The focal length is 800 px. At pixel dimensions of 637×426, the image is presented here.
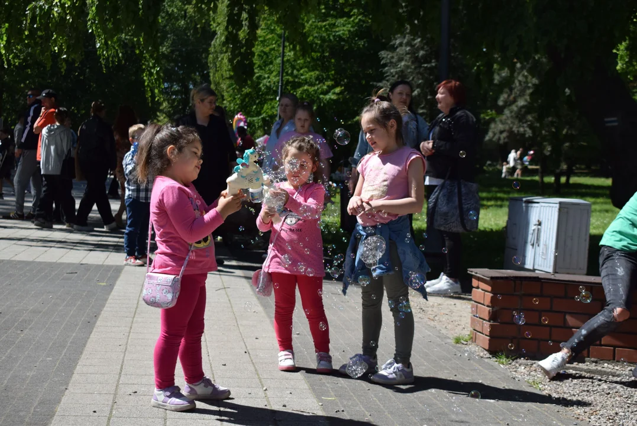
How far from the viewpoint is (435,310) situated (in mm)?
7934

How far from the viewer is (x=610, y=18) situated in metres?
9.88

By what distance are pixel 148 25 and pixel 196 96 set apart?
50.6 inches

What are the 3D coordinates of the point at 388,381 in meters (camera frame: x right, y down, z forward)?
(0.46, 1.10, 5.23)

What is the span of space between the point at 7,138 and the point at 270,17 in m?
7.54

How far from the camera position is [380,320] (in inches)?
215

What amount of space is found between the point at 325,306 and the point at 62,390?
3.54m

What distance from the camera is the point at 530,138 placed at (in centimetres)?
4588

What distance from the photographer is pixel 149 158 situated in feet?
15.3

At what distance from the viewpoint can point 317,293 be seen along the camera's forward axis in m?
5.47

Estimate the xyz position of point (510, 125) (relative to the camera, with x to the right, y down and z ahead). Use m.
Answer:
(11.88, -5.39, 49.47)

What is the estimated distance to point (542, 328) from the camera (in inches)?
241

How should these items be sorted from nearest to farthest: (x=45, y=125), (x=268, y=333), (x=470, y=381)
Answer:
1. (x=470, y=381)
2. (x=268, y=333)
3. (x=45, y=125)

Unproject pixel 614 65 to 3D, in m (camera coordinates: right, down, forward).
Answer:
(3.66, -1.82, 9.88)

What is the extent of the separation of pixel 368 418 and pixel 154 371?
1.54 meters

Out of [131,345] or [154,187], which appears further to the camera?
[131,345]

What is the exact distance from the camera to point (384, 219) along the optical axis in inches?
206

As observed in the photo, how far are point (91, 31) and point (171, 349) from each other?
387 inches

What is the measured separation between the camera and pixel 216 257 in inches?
410

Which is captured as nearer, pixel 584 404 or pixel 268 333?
pixel 584 404

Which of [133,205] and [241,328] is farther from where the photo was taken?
[133,205]

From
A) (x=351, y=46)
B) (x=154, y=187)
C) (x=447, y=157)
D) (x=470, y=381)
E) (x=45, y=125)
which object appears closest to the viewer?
(x=154, y=187)

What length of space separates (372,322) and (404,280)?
0.42 meters
